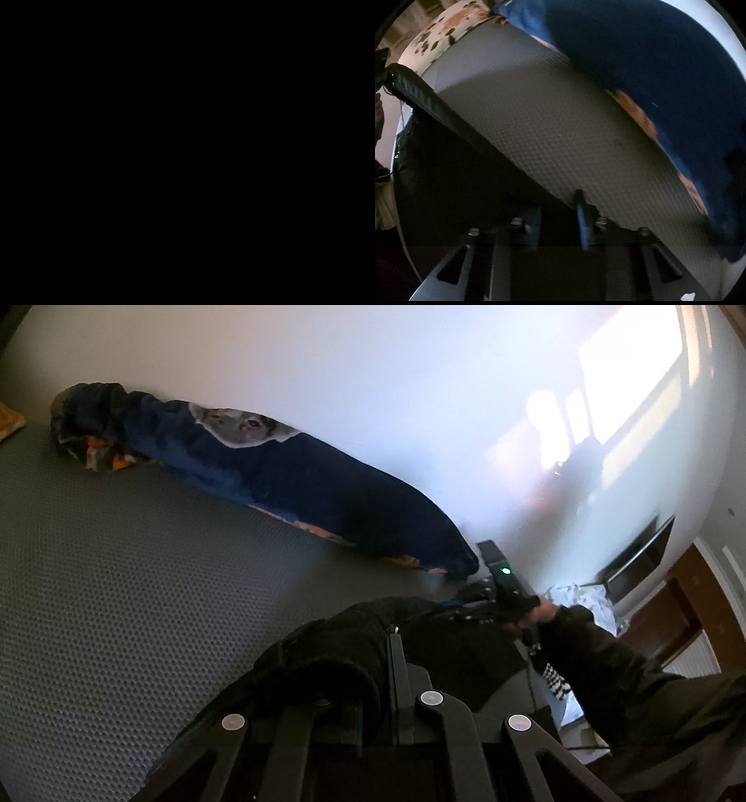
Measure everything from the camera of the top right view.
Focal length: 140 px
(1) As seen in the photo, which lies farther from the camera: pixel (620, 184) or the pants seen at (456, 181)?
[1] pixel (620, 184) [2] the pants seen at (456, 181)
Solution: [2]
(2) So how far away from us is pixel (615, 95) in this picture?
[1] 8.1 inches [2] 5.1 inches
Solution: [2]
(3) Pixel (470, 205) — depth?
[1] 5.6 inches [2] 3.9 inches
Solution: [1]
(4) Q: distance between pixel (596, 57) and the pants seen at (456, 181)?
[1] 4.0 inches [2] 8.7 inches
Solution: [2]
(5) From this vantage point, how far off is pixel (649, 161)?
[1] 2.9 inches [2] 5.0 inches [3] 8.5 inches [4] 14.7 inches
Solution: [2]
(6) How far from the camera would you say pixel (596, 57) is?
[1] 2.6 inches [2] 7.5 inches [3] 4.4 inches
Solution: [3]
